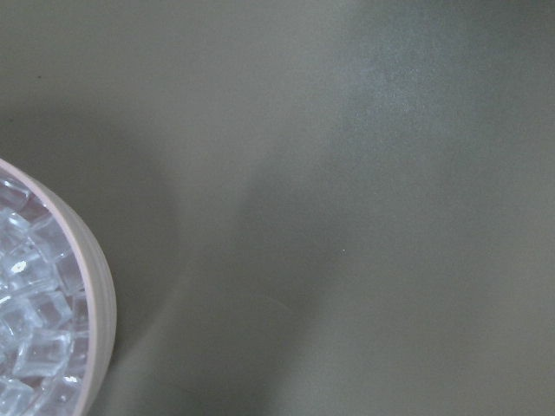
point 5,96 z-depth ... 30 centimeters
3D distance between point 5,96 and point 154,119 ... 12 centimeters
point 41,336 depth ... 23 centimeters
